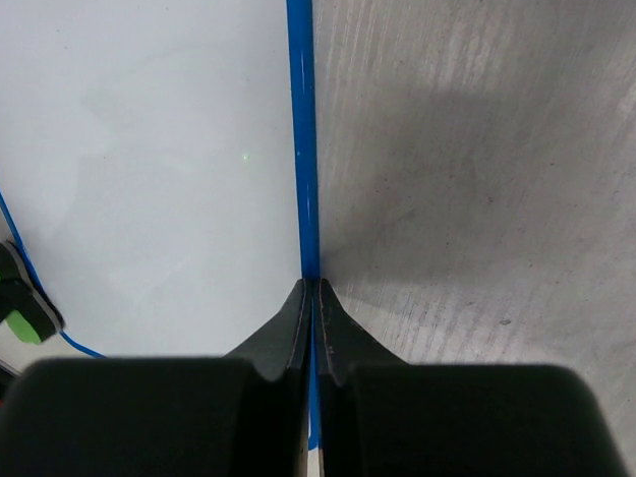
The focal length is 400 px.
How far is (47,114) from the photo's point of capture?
0.184 meters

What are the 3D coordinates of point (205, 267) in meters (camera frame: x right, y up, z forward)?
(-0.052, -0.013, 0.181)

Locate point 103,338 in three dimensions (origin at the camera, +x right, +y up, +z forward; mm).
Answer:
(-142, -66, 260)

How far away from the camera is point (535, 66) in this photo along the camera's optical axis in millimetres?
94

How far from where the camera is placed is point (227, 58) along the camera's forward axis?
130 millimetres

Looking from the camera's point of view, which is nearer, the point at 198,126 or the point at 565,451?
the point at 565,451

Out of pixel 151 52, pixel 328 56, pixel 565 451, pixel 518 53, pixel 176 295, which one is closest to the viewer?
pixel 565 451

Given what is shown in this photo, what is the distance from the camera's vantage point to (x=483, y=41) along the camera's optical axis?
97 millimetres

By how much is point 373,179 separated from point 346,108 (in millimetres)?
23

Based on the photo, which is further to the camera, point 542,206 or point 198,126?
point 198,126

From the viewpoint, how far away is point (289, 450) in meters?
0.063

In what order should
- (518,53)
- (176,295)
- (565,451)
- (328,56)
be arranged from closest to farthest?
(565,451) < (518,53) < (328,56) < (176,295)

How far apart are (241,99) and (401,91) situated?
2.15 inches

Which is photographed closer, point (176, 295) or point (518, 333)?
point (518, 333)

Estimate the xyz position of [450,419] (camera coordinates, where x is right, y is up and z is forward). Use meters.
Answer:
(0.010, -0.014, 0.031)

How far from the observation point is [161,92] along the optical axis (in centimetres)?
14.8

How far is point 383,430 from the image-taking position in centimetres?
3.1

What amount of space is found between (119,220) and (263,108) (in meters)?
0.107

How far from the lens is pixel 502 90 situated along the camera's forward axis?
9.9cm

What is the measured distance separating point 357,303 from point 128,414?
0.405 ft

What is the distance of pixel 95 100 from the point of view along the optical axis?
6.51 inches

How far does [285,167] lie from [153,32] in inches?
2.62
